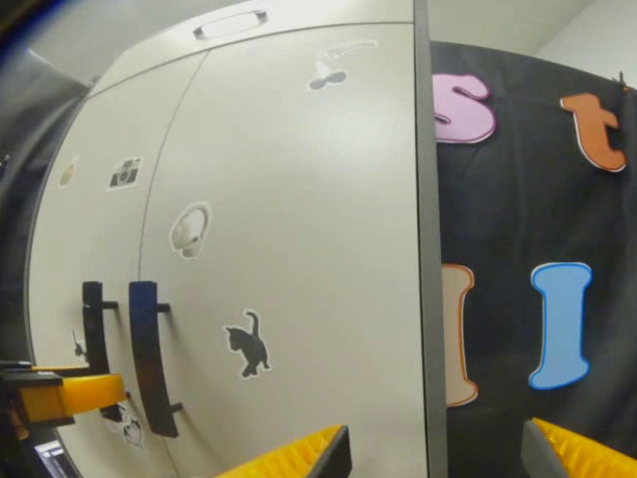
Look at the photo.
Query: Looking at this photo, is the spot at pixel (314, 278) farther from the camera than the spot at pixel (459, 464)?
Result: nope
Query: Find the real distance, not the image one, between the spot at pixel (503, 159) and the spot at pixel (314, 278). In centimetres, please. Just the number.
Result: 57
Query: how far between the spot at pixel (517, 270) and the spot at pixel (364, 334)
In centimetres, please. Just the number.
Result: 49
Query: Of the spot at pixel (364, 334) and the spot at pixel (517, 270), which lies nearer to the camera?
Result: spot at pixel (364, 334)
Query: Less than 40 cm from the camera: is that where the spot at pixel (338, 138) is?
Result: yep
Query: Let me check the distance from the spot at pixel (459, 464) to the spot at pixel (380, 199). In centimetres, please. Just the number.
Result: 68
Query: Please tell me the depth of the spot at pixel (503, 159) as seen from the camera. In centimetres, please. Just the number.
Result: 61
